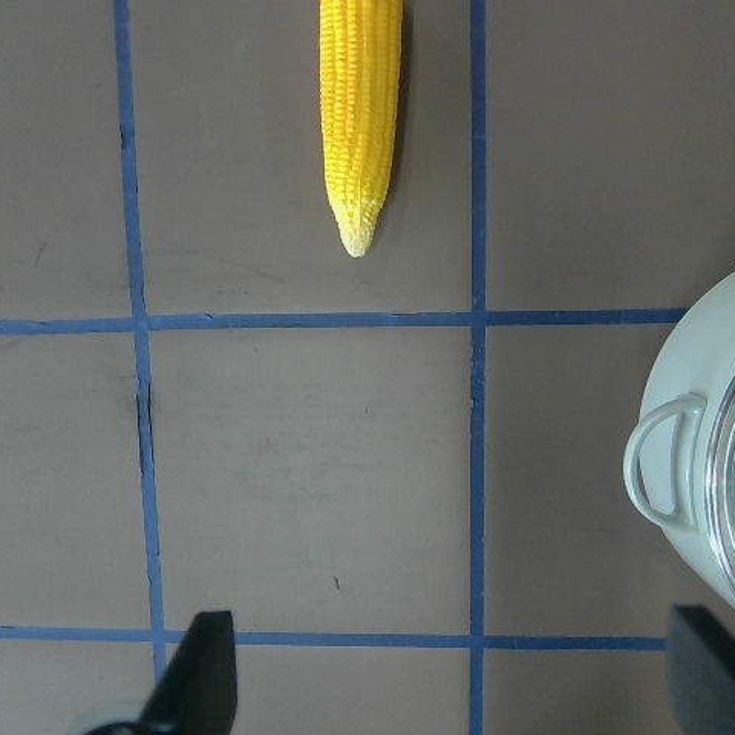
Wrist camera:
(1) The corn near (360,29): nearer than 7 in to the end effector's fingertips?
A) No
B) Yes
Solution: A)
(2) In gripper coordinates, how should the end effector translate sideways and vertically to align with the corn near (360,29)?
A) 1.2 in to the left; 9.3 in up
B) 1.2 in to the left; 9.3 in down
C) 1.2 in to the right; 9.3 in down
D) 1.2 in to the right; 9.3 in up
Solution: A)
